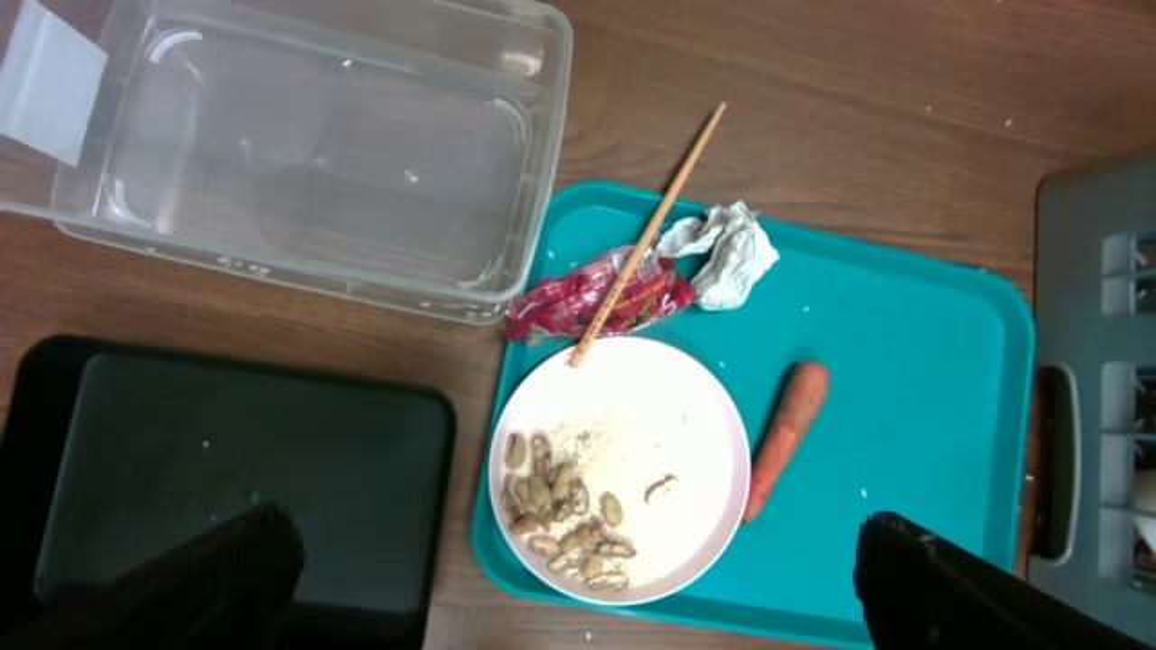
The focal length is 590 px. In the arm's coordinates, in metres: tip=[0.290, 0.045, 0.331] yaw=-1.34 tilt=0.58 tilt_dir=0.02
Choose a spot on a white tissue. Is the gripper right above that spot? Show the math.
White tissue: pixel (745, 255)
Going straight down, the gripper lands at: (515, 424)
Gap right in the picture ≈ 0.153 m
Gap up in the picture ≈ 0.117 m
Picture right, in the arm's axes = (cos(yaw), sin(yaw)) = (cos(-1.34), sin(-1.34)) = (0.229, -0.973)
Picture up, in the arm's axes = (-sin(yaw), cos(yaw)) = (0.973, 0.229)
Move = gap right · picture right + gap up · picture up = 0.153 · (0.229, -0.973) + 0.117 · (0.973, 0.229) = (0.149, -0.122) m
Goal = tip + move = (0.290, 0.045) + (0.149, -0.122) = (0.439, -0.077) m
Length of the move = √(0.149² + (-0.122)²) = 0.193 m
Lined up (within 0.02 m)? 0.193 ≥ 0.02, so no
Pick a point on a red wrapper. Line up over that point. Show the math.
Red wrapper: pixel (551, 313)
Going straight down, the gripper lands at: (515, 424)
Gap right in the picture ≈ 0.024 m
Gap up in the picture ≈ 0.079 m
Picture right, in the arm's axes = (cos(yaw), sin(yaw)) = (cos(-1.34), sin(-1.34)) = (0.229, -0.973)
Picture up, in the arm's axes = (-sin(yaw), cos(yaw)) = (0.973, 0.229)
Move = gap right · picture right + gap up · picture up = 0.024 · (0.229, -0.973) + 0.079 · (0.973, 0.229) = (0.082, -0.005) m
Goal = tip + move = (0.290, 0.045) + (0.082, -0.005) = (0.372, 0.040) m
Length of the move = √(0.082² + (-0.005)²) = 0.082 m
Lined up before moving (within 0.02 m)? 0.082 ≥ 0.02, so no
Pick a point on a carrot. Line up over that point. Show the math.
Carrot: pixel (804, 396)
Going straight down, the gripper lands at: (515, 424)
Gap right in the picture ≈ 0.210 m
Gap up in the picture ≈ 0.022 m
Picture right, in the arm's axes = (cos(yaw), sin(yaw)) = (cos(-1.34), sin(-1.34)) = (0.229, -0.973)
Picture up, in the arm's axes = (-sin(yaw), cos(yaw)) = (0.973, 0.229)
Move = gap right · picture right + gap up · picture up = 0.210 · (0.229, -0.973) + 0.022 · (0.973, 0.229) = (0.069, -0.199) m
Goal = tip + move = (0.290, 0.045) + (0.069, -0.199) = (0.359, -0.154) m
Length of the move = √(0.069² + (-0.199)²) = 0.211 m
Lined up before moving (within 0.02 m)? 0.211 ≥ 0.02, so no
